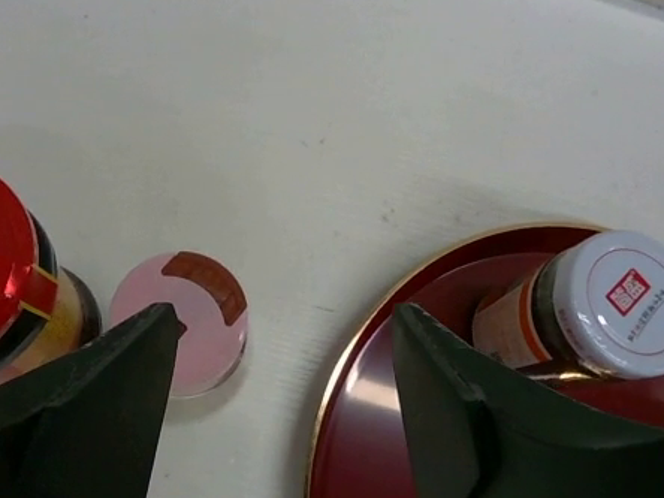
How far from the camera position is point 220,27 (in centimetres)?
35.5

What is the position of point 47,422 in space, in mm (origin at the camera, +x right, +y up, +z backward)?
(-37, -23, -74)

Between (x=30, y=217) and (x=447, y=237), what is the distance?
23.5cm

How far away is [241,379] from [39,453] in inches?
8.93

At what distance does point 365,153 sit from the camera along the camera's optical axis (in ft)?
1.147

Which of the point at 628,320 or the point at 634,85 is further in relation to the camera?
the point at 634,85

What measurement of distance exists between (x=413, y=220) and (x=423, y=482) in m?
0.240

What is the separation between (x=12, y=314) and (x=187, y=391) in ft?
0.206

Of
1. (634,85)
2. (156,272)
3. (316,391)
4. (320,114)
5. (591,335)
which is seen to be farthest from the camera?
(634,85)

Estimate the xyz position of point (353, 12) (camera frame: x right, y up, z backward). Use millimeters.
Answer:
(14, 153, -379)

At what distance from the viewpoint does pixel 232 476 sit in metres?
0.280

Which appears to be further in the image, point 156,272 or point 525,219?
point 525,219

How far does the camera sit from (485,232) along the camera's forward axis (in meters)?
0.320

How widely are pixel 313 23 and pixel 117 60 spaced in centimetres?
12.4

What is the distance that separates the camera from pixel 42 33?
12.94 inches

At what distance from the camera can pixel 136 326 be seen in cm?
12.2

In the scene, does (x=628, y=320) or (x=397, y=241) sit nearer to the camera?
(x=628, y=320)

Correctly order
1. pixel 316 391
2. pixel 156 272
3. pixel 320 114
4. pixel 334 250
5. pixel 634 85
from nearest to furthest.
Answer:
pixel 156 272, pixel 316 391, pixel 334 250, pixel 320 114, pixel 634 85

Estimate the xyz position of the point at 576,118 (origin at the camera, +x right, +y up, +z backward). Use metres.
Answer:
(0.160, 0.086, -0.391)

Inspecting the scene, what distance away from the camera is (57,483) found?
0.077 m

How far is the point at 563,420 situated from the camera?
75 millimetres

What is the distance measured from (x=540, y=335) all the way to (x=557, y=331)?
12 millimetres

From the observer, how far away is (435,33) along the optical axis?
388 mm
